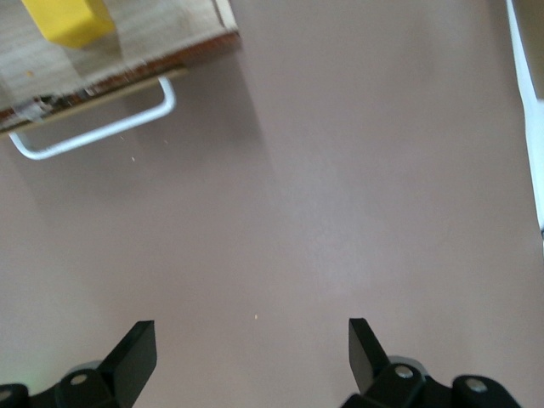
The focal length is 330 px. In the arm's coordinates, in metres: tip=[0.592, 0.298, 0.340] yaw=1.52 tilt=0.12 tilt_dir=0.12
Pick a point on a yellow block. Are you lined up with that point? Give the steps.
Yellow block: pixel (68, 20)
Going straight down, the gripper lands at: (259, 191)
Offset right in the image ~ -0.159 m
Offset up in the image ~ 0.188 m
Image right, in the arm's axes = (cos(yaw), sin(yaw)) = (cos(1.52), sin(1.52)) = (0.051, 0.999)
Image up, in the arm's axes = (-sin(yaw), cos(yaw)) = (-0.999, 0.051)
Move = offset right * image right + offset up * image up = -0.159 * (0.051, 0.999) + 0.188 * (-0.999, 0.051) = (-0.196, -0.149) m
Target = tip + move = (0.592, 0.298) + (-0.196, -0.149) = (0.396, 0.149) m
Length of the move = sqrt((-0.196)**2 + (-0.149)**2) = 0.246 m
Lined up (within 0.02 m)? 0.246 >= 0.02, so no
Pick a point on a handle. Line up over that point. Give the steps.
Handle: pixel (104, 132)
Going straight down, the gripper lands at: (259, 191)
Offset right in the image ~ -0.153 m
Offset up in the image ~ 0.093 m
Image right, in the arm's axes = (cos(yaw), sin(yaw)) = (cos(1.52), sin(1.52)) = (0.051, 0.999)
Image up, in the arm's axes = (-sin(yaw), cos(yaw)) = (-0.999, 0.051)
Move = offset right * image right + offset up * image up = -0.153 * (0.051, 0.999) + 0.093 * (-0.999, 0.051) = (-0.101, -0.148) m
Target = tip + move = (0.592, 0.298) + (-0.101, -0.148) = (0.491, 0.150) m
Length of the move = sqrt((-0.101)**2 + (-0.148)**2) = 0.179 m
Lined up already (within 0.02 m)? 0.179 >= 0.02, so no
